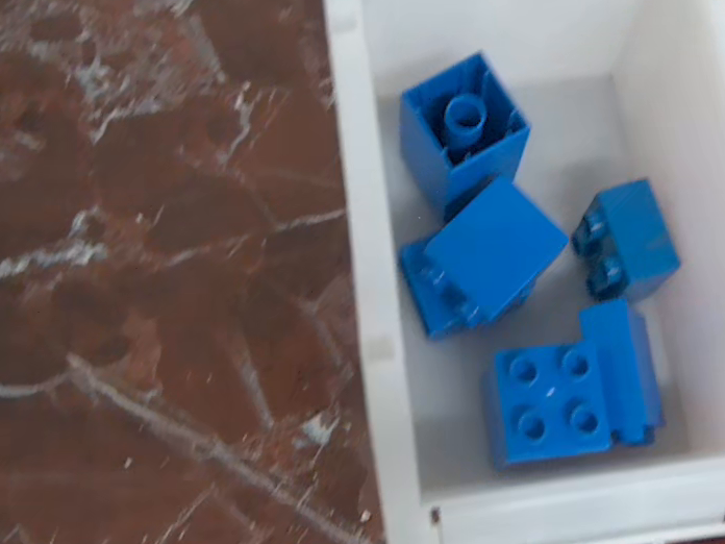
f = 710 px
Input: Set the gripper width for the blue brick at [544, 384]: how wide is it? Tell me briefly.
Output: Measured across, the blue brick at [544, 384] comes to 0.036 metres.
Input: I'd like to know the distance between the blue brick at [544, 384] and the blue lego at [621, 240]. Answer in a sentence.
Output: The direct distance between the blue brick at [544, 384] and the blue lego at [621, 240] works out to 0.056 metres.
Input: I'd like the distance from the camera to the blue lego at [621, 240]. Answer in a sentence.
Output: In this image, the depth of the blue lego at [621, 240] is roughly 0.235 metres.
